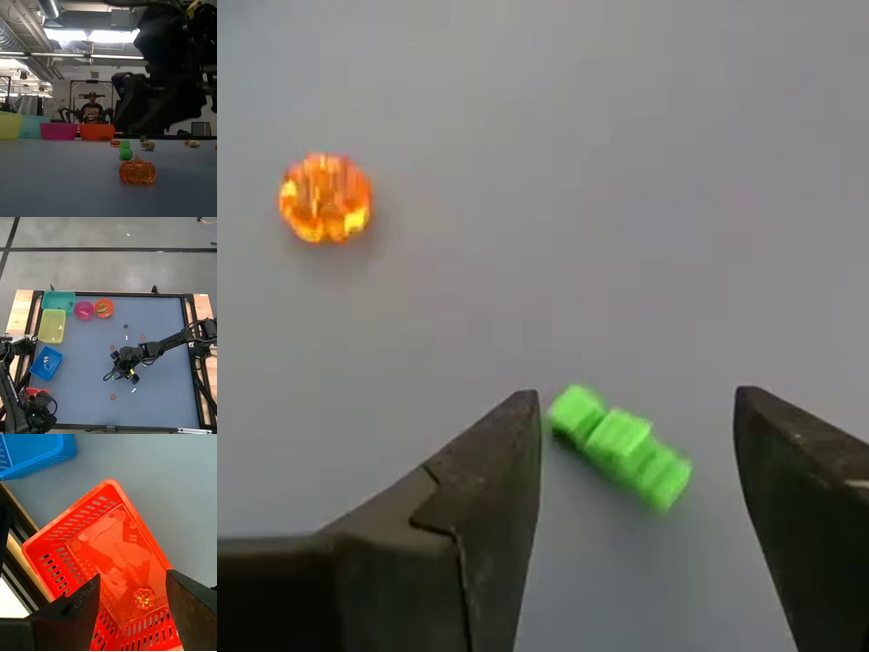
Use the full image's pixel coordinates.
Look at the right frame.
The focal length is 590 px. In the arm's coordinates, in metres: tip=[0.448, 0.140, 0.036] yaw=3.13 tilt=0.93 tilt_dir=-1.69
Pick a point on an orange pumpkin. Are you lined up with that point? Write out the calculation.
Orange pumpkin: at (325, 200)
Going straight down, the gripper lands at: (617, 451)
Error right in the image ≈ -0.074 m
Error up in the image ≈ 0.064 m
Image right, in the arm's axes = (cos(yaw), sin(yaw)) = (cos(3.13), sin(3.13)) = (-1.000, 0.012)
Image up, in the arm's axes = (-sin(yaw), cos(yaw)) = (-0.012, -1.000)
Move = error right · image right + error up · image up = -0.074 · (-1.000, 0.012) + 0.064 · (-0.012, -1.000) = (0.073, -0.065) m
Goal = tip + move = (0.448, 0.140) + (0.073, -0.065) = (0.521, 0.075) m
Length of the move = √(0.073² + (-0.065)²) = 0.098 m
Lined up (within 0.02 m)? 0.098 ≥ 0.02, so no
